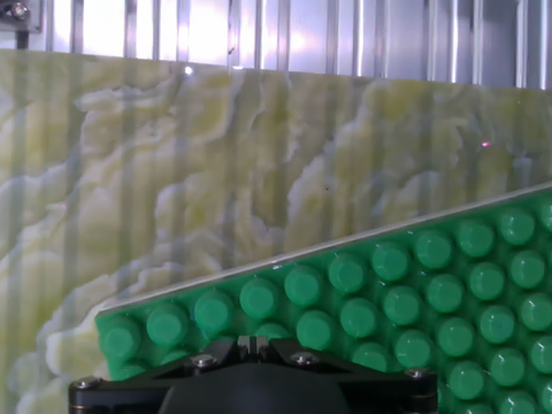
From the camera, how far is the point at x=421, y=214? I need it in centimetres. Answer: The camera is 43.0 cm from the point at x=421, y=214.
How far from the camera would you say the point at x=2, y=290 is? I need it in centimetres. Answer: 38.7 cm from the camera.
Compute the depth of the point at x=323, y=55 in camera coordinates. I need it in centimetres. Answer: It's roughly 42.0 cm from the lens.
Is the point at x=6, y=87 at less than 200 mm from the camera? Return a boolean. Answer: false
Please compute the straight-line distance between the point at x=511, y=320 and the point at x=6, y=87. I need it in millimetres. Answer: roughly 404 mm
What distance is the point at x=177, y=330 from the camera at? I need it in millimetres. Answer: It's about 339 mm away.
